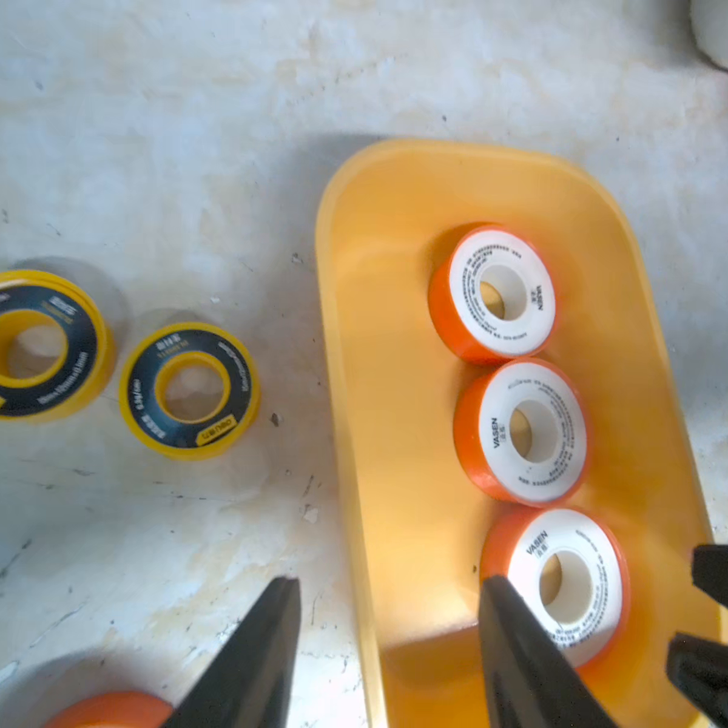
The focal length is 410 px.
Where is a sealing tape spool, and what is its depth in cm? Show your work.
Location: (494, 259)
Edge pixels: (474, 229), (506, 360)
Size in the image = sqrt((506 - 474)^2 + (360 - 229)^2) = 135 px
Real size: about 6.8 cm
Depth = focal length * real size / size in the image = 410 * 6.8 / 135 = 20.7 cm
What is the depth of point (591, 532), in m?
0.204
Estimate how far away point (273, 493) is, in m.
0.190
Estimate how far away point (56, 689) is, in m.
0.152
